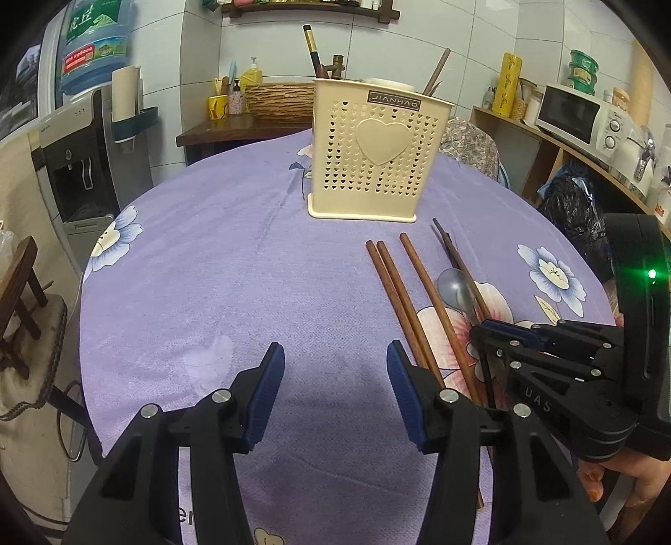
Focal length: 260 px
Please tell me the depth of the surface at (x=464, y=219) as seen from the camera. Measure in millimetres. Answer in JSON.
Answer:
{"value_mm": 334}
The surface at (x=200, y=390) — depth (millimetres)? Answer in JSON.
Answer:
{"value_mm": 134}
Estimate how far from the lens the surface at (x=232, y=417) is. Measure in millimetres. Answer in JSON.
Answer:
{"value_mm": 67}
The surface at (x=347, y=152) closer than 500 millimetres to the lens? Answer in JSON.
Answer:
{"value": true}
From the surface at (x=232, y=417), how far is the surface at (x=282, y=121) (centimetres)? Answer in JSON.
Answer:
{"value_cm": 86.2}
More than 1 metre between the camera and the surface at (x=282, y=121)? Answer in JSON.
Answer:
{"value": false}
